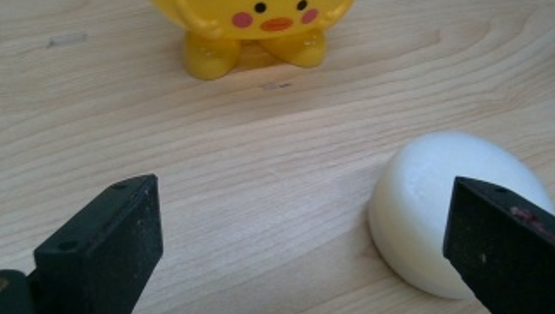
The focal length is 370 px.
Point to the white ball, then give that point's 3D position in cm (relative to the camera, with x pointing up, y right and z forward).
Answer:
(439, 201), at (-1.6, 5.8, 13.5)

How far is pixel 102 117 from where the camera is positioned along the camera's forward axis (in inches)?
7.28

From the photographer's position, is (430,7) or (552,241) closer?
(552,241)

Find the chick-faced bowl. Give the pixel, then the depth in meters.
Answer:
(248,4), 0.172 meters

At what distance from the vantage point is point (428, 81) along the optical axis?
24.0 cm

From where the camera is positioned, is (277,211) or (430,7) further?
(430,7)

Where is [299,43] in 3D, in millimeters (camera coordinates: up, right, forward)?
(67, 13, 224)

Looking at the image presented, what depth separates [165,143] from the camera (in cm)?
18.0

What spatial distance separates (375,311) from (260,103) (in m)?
0.12

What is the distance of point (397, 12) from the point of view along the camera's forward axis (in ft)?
0.94

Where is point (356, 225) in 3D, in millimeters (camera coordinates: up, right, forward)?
(-31, 35, 167)

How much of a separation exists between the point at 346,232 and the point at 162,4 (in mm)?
136

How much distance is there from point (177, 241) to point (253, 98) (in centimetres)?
9.3

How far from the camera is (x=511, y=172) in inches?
5.73

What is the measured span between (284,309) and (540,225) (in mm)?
95

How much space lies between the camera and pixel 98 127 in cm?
18.1

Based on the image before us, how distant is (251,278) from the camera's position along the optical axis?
14.5 centimetres

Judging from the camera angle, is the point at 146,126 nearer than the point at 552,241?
No

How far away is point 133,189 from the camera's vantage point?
0.08m
